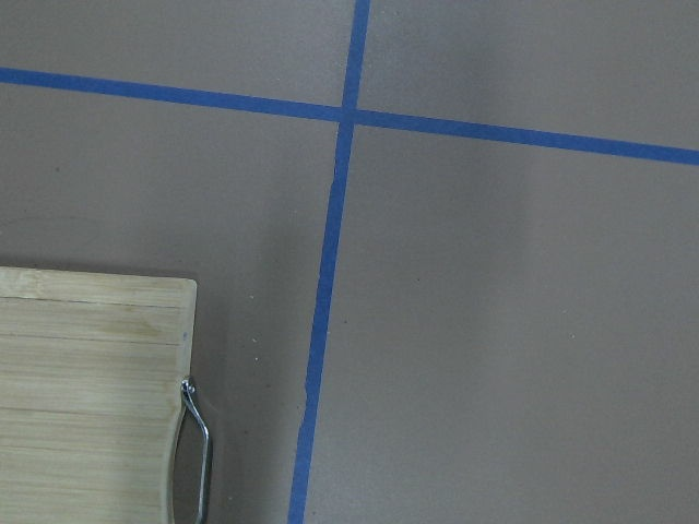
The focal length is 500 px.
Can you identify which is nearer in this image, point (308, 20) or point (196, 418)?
point (196, 418)

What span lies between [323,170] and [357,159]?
0.080 ft

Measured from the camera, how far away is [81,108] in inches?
13.47

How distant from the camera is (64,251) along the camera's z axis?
0.335m

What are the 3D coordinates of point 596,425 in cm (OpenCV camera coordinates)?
(16.6, 11.1, 33.8)

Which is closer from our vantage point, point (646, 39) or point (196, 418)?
point (196, 418)

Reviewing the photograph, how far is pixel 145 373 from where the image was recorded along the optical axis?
0.316 m

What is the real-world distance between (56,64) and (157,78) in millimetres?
70

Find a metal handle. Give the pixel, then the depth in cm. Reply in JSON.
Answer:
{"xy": [205, 464], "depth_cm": 32.3}

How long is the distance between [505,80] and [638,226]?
0.450 feet

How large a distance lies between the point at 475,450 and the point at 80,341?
264 millimetres

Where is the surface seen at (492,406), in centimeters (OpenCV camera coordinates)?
(9.5, 9.8, 33.7)

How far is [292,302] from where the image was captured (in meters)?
0.337

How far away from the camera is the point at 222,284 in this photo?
0.337 meters

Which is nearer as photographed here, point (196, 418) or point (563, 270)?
point (196, 418)

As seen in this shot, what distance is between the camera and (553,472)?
0.335m

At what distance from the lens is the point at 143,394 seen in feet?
1.035

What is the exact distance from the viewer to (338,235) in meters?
0.342
